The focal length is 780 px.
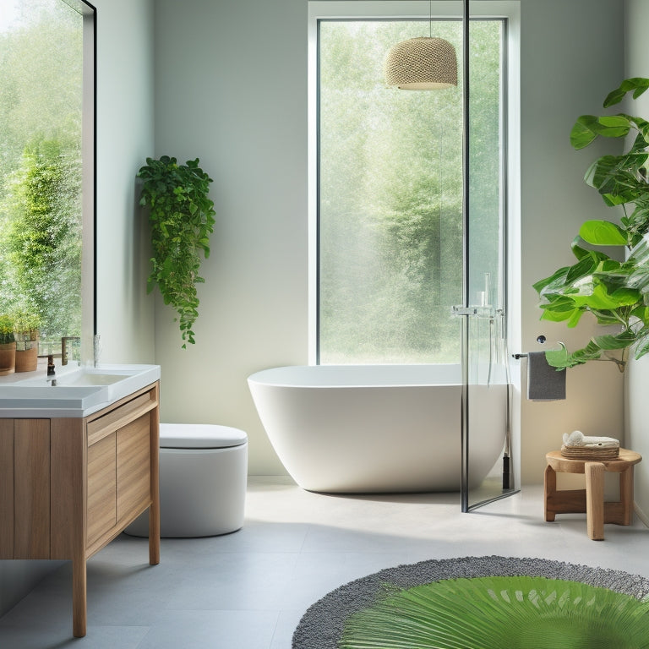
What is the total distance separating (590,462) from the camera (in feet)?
12.4

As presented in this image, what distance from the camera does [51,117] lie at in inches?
127

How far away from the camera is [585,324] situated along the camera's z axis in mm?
4574

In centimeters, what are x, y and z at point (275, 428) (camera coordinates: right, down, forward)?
(-27, 57, 426)

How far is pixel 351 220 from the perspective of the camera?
5223 mm

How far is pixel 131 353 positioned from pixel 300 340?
102cm

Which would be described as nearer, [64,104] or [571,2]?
[64,104]

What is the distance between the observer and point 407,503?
168 inches

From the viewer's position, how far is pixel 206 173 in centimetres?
467

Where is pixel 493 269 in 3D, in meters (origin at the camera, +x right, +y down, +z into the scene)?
(0.95, -0.31, 4.41)

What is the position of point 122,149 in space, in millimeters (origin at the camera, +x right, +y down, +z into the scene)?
(-1072, -933, 4176)

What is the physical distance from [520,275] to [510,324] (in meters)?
0.31

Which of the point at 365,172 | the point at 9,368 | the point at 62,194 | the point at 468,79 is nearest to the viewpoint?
the point at 9,368

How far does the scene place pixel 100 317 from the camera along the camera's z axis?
12.7 ft

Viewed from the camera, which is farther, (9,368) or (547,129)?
(547,129)

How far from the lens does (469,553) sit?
3436mm

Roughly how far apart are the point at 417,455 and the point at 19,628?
2238 millimetres

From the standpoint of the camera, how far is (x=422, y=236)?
5211 mm

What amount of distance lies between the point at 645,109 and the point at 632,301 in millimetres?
1102

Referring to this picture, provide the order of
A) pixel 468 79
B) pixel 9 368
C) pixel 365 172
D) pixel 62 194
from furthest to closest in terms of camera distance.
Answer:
pixel 365 172 > pixel 468 79 > pixel 62 194 > pixel 9 368

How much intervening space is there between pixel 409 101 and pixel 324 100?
1.86ft

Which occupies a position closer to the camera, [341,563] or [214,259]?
[341,563]

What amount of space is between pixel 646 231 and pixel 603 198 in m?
0.49
